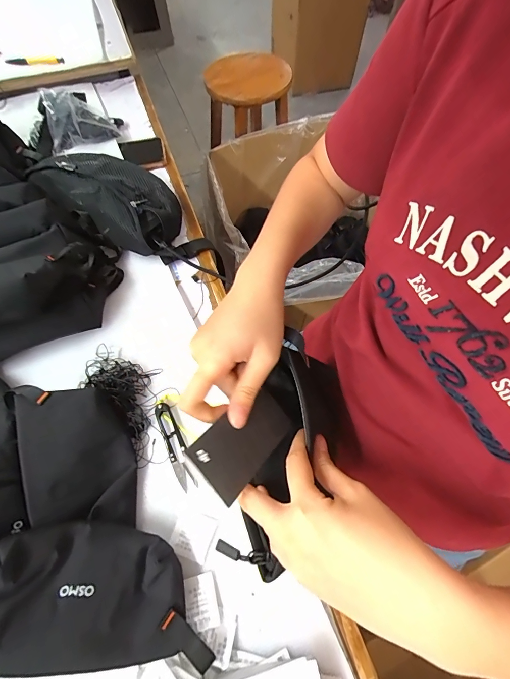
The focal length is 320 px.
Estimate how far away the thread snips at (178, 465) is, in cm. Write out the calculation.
Opposite edges: (157, 403), (187, 490)
Actual size ≈ 10.6 cm
Size in pixels = sqrt((187 - 157)^2 + (490 - 403)^2) = 92 px
Depth = focal length * actual size / size in pixels = 320 * 10.6 / 92 = 36.9 cm
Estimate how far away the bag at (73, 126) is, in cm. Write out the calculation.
Opposite edges: (46, 124), (117, 125)
Actual size ≈ 12.7 cm
Size in pixels = sqrt((117 - 46)^2 + (125 - 124)^2) = 71 px
Depth = focal length * actual size / size in pixels = 320 * 12.7 / 71 = 57.2 cm
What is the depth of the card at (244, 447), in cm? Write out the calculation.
Opposite edges: (205, 480), (282, 408)
Actual size ≈ 8.1 cm
Size in pixels = sqrt((282 - 205)^2 + (480 - 408)^2) = 105 px
Depth = focal length * actual size / size in pixels = 320 * 8.1 / 105 = 24.7 cm
